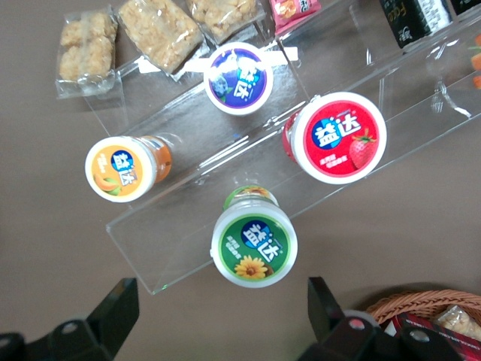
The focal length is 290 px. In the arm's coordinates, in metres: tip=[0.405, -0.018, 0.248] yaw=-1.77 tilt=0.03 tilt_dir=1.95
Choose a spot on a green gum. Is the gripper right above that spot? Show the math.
Green gum: pixel (254, 241)
Where the gripper would land: (229, 259)
Offset right in the picture ~ 0.016 m
Offset up in the picture ~ 0.011 m
Picture right, in the arm's axes = (cos(yaw), sin(yaw)) = (cos(-1.77), sin(-1.77)) = (-0.198, -0.980)
Picture up, in the arm's axes = (-sin(yaw), cos(yaw)) = (0.980, -0.198)
Move = offset right * picture right + offset up * picture up = 0.016 * (-0.198, -0.980) + 0.011 * (0.980, -0.198) = (0.008, -0.018) m
Target = tip + move = (0.405, -0.018) + (0.008, -0.018) = (0.413, -0.036) m
Length of the move = sqrt(0.008**2 + (-0.018)**2) = 0.01970 m
Lined up (within 0.02 m)? 0.01970 < 0.02, so yes
